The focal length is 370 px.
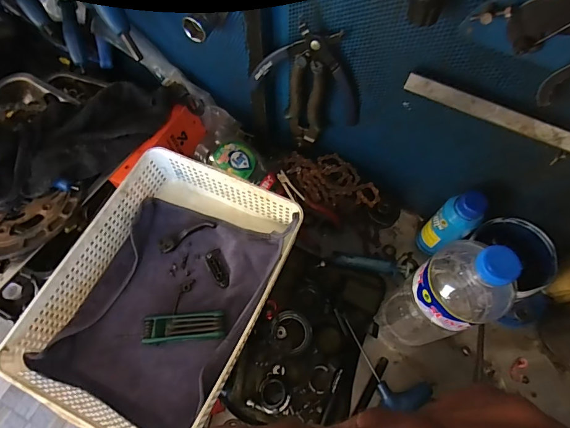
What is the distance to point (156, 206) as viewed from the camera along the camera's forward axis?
1.866 ft

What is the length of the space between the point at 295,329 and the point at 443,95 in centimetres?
34.7

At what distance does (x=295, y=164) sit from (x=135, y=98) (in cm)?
26.7

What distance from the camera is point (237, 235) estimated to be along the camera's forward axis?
0.524m

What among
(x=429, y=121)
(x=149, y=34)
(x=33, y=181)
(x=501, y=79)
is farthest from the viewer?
(x=149, y=34)

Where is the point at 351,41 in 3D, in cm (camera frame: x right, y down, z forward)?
(7.2, -18.7, 39.9)

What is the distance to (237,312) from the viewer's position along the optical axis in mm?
504

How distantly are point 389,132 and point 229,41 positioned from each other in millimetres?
242

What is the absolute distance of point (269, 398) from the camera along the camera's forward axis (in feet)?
1.562

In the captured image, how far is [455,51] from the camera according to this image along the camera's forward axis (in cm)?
35.3

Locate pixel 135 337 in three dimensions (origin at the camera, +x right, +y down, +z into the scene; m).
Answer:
(-0.198, 0.163, 0.488)

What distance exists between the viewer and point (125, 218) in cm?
52.5

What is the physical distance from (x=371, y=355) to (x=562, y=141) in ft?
1.113

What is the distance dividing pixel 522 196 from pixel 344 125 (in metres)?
0.266

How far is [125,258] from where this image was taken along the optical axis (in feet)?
1.732

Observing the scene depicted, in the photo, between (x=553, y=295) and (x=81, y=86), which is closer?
(x=553, y=295)

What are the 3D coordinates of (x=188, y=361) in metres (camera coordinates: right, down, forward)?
(-0.125, 0.191, 0.477)

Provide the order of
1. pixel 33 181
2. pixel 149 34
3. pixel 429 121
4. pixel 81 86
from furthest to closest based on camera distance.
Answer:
pixel 81 86 > pixel 149 34 > pixel 33 181 > pixel 429 121

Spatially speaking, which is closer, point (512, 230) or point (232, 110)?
point (512, 230)

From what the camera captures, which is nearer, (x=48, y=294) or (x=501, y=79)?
(x=501, y=79)

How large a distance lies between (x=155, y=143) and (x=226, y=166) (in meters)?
0.112

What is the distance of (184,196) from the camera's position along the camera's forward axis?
22.89 inches

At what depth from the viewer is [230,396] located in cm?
48.0
